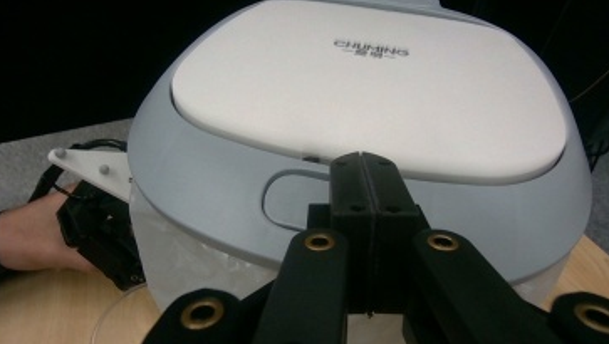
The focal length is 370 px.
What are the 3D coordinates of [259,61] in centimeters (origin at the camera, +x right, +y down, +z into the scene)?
(-2.1, -5.1, 17.0)

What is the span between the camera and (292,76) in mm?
160

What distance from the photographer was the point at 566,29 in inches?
45.49

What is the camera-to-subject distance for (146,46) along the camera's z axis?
1114mm

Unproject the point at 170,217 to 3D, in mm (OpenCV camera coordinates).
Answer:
(-42, 14, 118)

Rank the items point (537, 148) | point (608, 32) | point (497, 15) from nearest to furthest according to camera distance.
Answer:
point (537, 148) < point (608, 32) < point (497, 15)

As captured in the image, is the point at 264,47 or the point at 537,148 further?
the point at 264,47

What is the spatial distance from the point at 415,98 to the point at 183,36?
113.3 cm

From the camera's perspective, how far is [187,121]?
0.140m

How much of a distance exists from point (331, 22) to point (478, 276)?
0.566ft

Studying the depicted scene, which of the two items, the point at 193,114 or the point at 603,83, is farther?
the point at 603,83

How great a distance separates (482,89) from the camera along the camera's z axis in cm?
15.5

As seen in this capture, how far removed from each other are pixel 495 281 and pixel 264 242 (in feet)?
0.217

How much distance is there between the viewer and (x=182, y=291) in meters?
0.150

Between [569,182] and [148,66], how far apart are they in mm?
1234

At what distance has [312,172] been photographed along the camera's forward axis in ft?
0.396

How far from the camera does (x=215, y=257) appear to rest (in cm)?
12.1

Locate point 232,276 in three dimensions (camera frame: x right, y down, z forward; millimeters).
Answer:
(-22, 32, 115)

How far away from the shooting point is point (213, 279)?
136 millimetres

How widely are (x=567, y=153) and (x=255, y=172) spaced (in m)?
0.115

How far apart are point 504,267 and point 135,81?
1.267m

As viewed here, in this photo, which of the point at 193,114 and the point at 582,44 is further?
the point at 582,44

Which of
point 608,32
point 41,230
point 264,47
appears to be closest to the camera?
point 264,47
